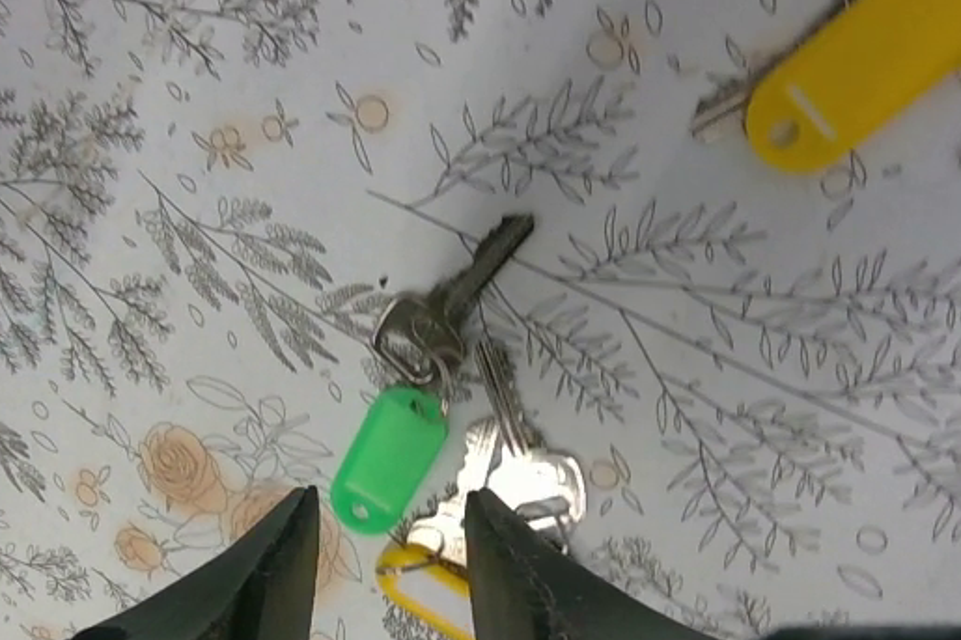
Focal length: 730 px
> Which side of the image should the yellow-tagged key at (919, 25) move toward to become horizontally centred?
Left.
> The yellow-tagged key at (919, 25) stays put; to reach it, must the yellow tag at (433, 594) move farther from the camera or closer to it?
Closer.
> Given that the yellow-tagged key at (919, 25) won't move, must the green tag at (400, 439) go left or right to reach it?
Right.
> From the yellow tag at (433, 594) to the green tag at (400, 439): what is the 3D move in camera-relative left/right, up/down and forward/back?
Left: 10 millimeters / up: 44 millimeters / back: 9 millimeters.
> To land on the green tag at (400, 439), should the yellow-tagged key at (919, 25) move up or down on screen?
Down.
